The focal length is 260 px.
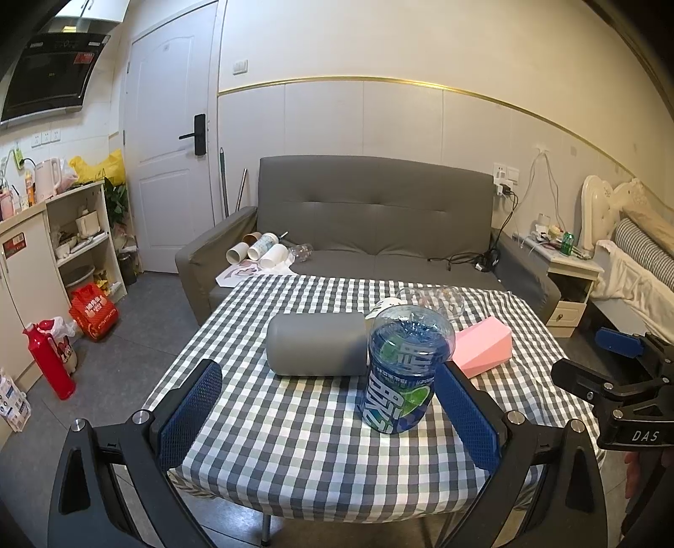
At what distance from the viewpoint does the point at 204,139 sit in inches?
46.77

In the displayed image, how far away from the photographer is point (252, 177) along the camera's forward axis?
1.27 metres

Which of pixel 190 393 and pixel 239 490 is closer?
pixel 190 393

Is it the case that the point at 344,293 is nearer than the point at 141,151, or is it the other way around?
the point at 344,293

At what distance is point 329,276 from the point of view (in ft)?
3.20

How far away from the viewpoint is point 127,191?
1.41m

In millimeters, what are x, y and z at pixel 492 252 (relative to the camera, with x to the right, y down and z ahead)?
(791, -175, 1060)

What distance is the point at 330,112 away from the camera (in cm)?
106.1

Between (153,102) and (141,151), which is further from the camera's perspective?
(141,151)

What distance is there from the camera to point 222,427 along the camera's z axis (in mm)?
215

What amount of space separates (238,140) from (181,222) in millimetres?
666

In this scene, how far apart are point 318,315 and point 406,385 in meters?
0.13

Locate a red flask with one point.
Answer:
(49, 358)

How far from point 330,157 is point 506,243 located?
3.005 feet

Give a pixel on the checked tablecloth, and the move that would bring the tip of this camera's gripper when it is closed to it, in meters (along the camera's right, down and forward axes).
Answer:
(295, 443), offset (-0.029, 0.108, 0.078)

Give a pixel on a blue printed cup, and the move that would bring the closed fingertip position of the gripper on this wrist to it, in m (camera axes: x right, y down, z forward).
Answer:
(400, 371), offset (0.054, 0.026, 0.047)

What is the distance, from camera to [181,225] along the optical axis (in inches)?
58.08

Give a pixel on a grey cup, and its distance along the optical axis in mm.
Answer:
(317,344), 253 mm

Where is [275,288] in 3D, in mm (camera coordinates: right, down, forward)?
(-95, -1, 468)

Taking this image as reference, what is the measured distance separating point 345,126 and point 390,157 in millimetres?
267

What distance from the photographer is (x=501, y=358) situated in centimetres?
25.1
